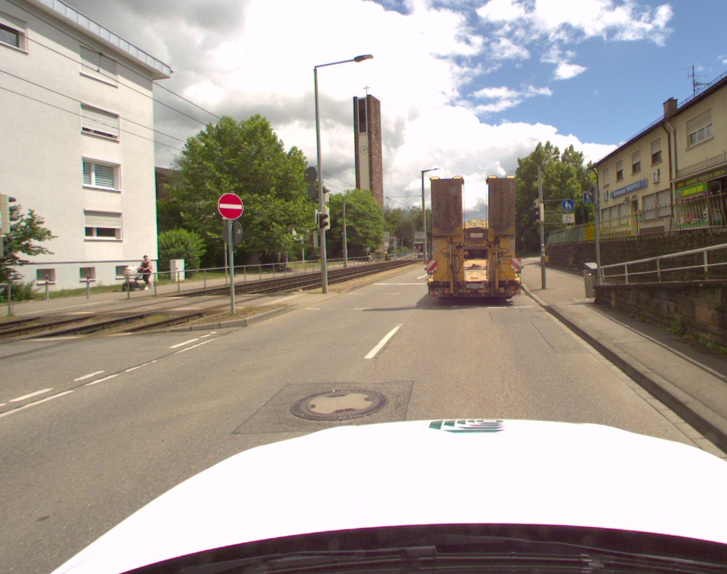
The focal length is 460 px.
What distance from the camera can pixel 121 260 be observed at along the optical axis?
27639 millimetres

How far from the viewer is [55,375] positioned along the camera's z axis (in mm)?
7004

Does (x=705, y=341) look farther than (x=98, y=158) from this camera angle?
No

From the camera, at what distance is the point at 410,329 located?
877 cm

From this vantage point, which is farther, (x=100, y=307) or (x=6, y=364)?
(x=100, y=307)

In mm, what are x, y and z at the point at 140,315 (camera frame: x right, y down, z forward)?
(-5559, 657, 13557)

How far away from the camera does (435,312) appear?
37.6 feet

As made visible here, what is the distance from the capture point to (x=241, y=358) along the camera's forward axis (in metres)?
7.28

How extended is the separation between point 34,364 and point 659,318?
31.0ft

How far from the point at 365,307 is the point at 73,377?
703cm

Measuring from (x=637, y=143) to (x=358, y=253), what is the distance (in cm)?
5067

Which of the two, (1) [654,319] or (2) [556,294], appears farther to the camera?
(2) [556,294]

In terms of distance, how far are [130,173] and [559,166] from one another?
4459 centimetres

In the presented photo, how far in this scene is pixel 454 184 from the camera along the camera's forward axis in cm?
1155

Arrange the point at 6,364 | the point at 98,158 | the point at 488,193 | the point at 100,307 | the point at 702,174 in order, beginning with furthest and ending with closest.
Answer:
the point at 98,158 > the point at 702,174 > the point at 100,307 > the point at 488,193 > the point at 6,364

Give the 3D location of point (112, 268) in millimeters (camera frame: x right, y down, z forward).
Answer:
(-12560, -1123, 27210)

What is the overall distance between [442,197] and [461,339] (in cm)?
520

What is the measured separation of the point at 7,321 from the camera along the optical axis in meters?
14.4

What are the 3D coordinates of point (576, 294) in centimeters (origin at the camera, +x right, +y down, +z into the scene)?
(633, 25, 1265)

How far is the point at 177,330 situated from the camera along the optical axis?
33.6ft

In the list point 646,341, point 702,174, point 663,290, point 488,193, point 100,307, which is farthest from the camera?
point 702,174

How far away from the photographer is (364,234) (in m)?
71.2

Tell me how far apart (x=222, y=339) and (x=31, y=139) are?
66.2 feet
